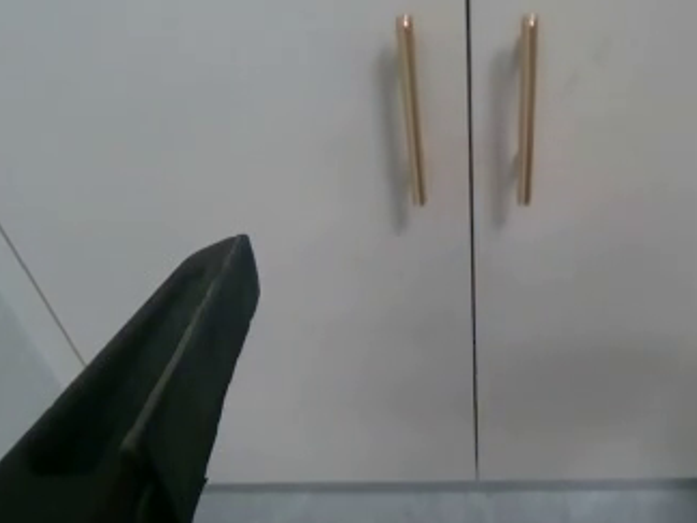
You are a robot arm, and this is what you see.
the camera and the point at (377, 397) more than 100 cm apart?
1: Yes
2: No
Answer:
2
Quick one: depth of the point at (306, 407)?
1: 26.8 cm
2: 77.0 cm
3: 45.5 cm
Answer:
2
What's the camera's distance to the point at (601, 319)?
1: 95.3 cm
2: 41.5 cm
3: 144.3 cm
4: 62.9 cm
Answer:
4
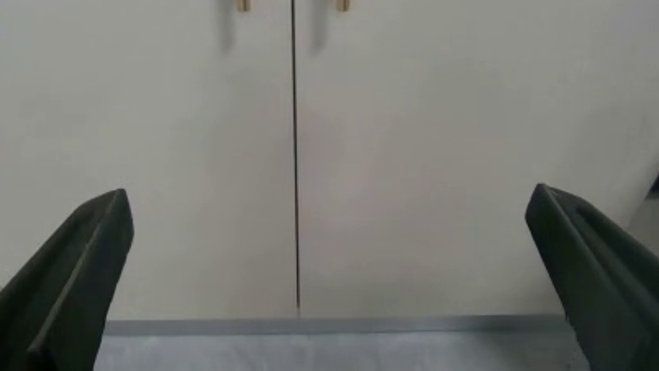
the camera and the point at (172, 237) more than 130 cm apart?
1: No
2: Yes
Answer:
1
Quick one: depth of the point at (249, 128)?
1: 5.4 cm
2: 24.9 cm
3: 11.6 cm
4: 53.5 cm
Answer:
4
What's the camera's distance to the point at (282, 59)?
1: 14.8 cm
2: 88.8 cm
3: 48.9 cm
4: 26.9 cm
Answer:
3
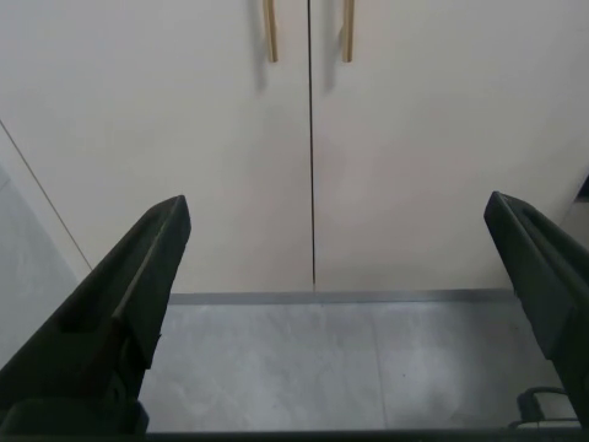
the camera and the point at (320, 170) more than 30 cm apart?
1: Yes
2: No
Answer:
1
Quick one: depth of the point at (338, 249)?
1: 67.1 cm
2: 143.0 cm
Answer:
1
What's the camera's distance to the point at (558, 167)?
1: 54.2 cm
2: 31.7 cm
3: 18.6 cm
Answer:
1
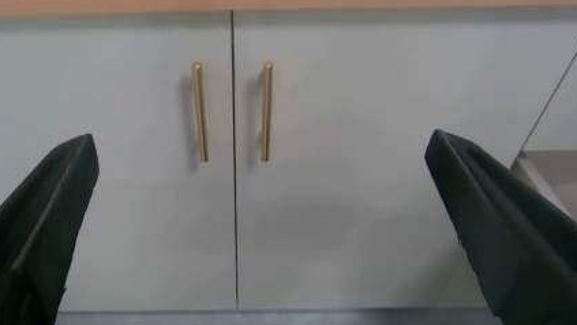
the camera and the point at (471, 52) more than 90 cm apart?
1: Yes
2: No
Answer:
2
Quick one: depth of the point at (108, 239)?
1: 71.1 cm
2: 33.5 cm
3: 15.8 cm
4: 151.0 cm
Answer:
1
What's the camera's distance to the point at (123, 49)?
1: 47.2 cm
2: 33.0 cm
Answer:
1
